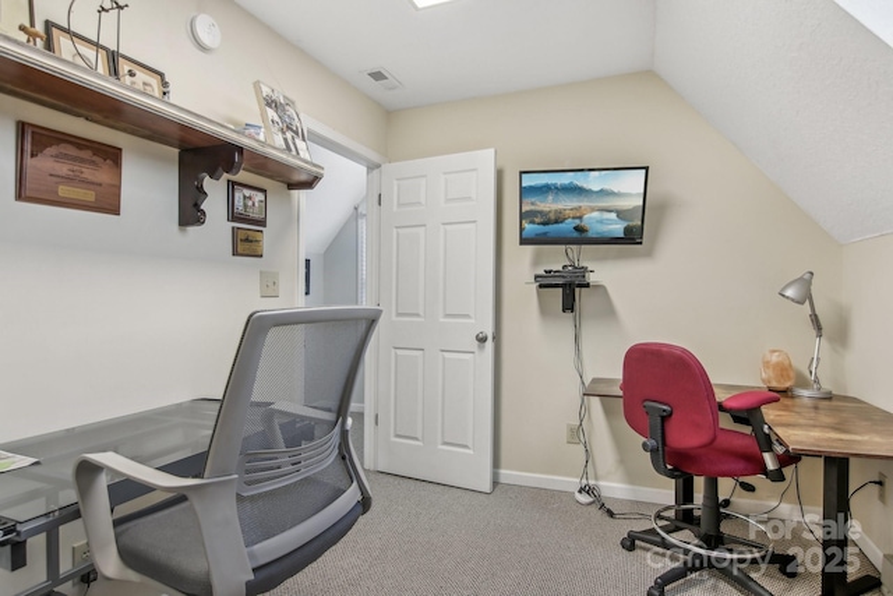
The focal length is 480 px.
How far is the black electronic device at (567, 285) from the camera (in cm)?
275.0
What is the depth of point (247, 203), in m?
2.18
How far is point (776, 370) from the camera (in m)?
2.41
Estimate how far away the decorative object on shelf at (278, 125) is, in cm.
215.4
